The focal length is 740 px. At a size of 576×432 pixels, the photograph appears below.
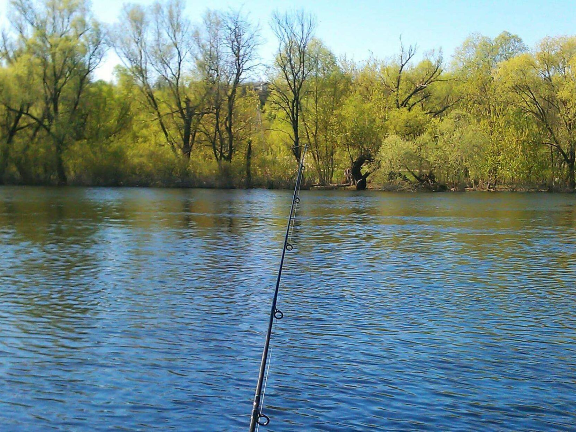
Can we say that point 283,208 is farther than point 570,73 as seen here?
No

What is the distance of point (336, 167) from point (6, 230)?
4636 cm

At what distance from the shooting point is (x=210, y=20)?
65.8 metres

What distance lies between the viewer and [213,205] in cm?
4320

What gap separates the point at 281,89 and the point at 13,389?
2425 inches

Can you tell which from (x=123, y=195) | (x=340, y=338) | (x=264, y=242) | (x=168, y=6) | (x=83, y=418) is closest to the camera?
(x=83, y=418)

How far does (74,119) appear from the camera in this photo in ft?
219

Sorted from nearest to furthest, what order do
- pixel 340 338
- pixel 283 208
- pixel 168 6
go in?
pixel 340 338 → pixel 283 208 → pixel 168 6

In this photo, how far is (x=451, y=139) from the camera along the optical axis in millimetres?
62028

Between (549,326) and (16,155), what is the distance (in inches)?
2384

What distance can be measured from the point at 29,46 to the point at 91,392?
6012 cm

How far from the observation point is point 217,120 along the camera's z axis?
67536mm

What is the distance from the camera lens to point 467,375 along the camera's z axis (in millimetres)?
9635

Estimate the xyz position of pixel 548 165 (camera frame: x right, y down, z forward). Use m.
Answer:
(22.55, -4.40, 64.00)

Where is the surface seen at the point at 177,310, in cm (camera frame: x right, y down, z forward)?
(-201, 173, 1352)

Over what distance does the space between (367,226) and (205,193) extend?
94.3 ft

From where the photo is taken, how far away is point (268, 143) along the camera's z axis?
70430 mm

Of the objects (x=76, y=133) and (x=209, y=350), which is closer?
(x=209, y=350)

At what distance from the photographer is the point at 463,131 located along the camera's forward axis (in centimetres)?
6238

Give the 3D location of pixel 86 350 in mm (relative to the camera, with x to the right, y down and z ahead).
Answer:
(-2923, 1957, 10746)

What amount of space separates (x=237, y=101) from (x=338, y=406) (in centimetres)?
6180

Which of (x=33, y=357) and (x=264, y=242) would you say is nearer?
(x=33, y=357)

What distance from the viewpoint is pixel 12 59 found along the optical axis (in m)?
65.1
